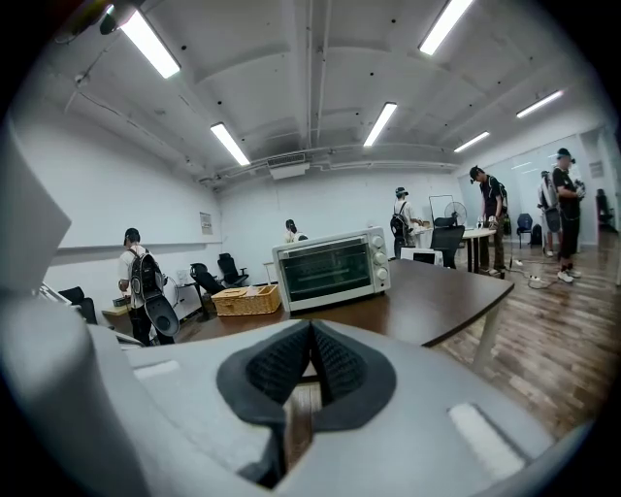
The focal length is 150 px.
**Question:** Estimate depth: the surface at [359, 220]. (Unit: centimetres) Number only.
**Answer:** 396.5

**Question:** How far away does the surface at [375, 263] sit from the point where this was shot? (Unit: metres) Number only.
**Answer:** 0.520

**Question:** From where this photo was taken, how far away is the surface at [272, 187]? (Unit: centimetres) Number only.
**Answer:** 392.7

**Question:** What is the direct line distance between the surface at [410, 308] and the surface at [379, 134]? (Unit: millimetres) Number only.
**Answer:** 4623

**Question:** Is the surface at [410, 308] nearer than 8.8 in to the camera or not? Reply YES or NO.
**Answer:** NO

